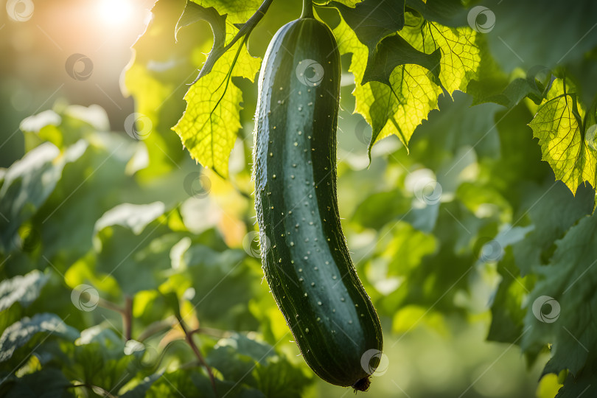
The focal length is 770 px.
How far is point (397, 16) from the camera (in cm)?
41.2
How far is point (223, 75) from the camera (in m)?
0.477
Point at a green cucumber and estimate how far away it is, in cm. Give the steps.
Position in the image: (309, 207)
Edge pixels: (286, 24), (336, 384)
Span in pixels = sqrt((336 - 286)**2 + (384 - 24)**2) = 363 px
Physical span ~ 19.6 cm
Distance = focal length * physical span / span in pixels = 770 * 19.6 / 363 = 41.6 cm
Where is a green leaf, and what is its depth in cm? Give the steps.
Position in the image: (217, 110)
Edge pixels: (199, 161), (239, 42)
Span in pixels = sqrt((239 - 199)**2 + (161 - 42)**2) = 126 px
Physical span ~ 7.9 cm
Distance = focal length * physical span / span in pixels = 770 * 7.9 / 126 = 48.3 cm
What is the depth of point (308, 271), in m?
0.401
